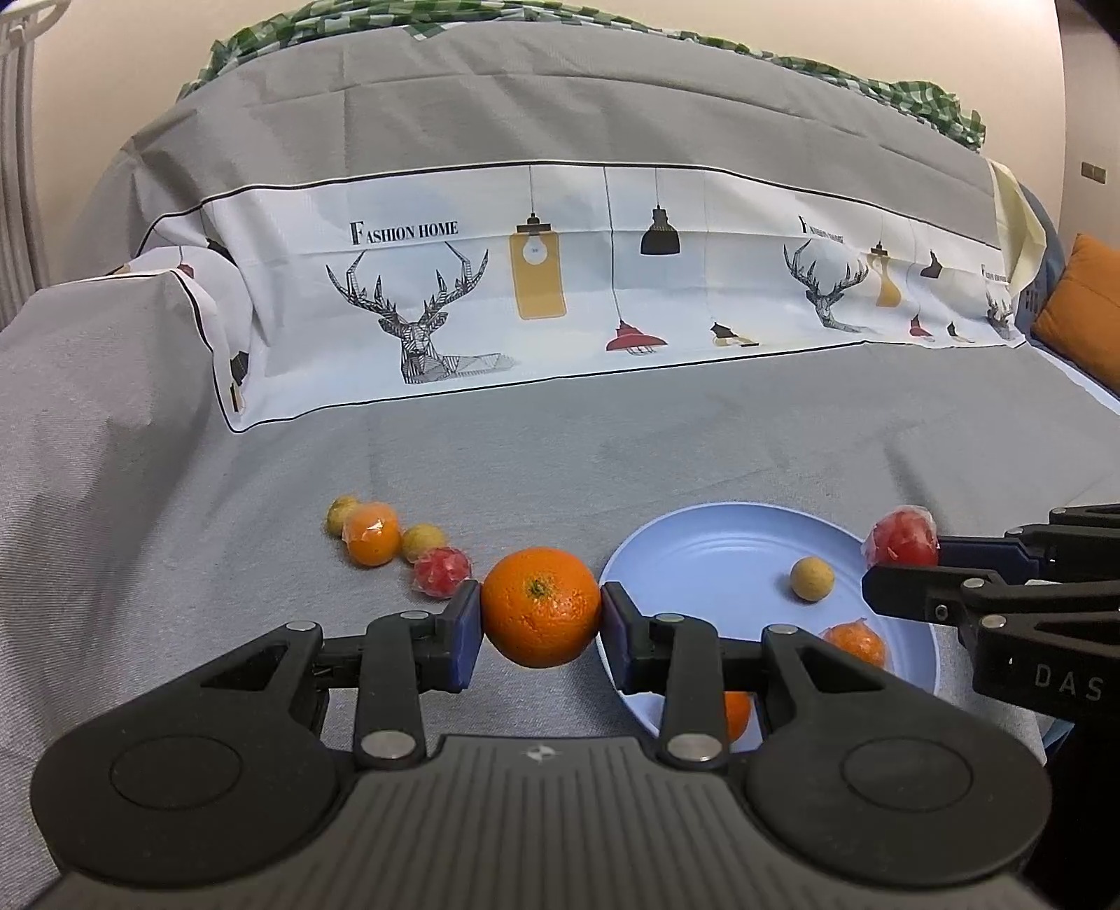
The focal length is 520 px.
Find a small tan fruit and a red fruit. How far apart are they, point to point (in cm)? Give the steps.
Small tan fruit: at (810, 579), depth ~ 27.9 cm
Red fruit: at (437, 573), depth ~ 28.2 cm
Difference in the image plane ~ 21.9 cm
Depth difference = 28.2 - 27.9 = 0.3 cm
Distance = sqrt(difference in the image plane**2 + depth difference**2) = sqrt(21.9**2 + 0.3**2) = 21.9 cm
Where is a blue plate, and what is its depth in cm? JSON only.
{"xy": [717, 563], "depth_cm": 31.2}
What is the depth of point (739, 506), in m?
0.329
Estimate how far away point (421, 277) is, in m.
0.575
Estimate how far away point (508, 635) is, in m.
0.136
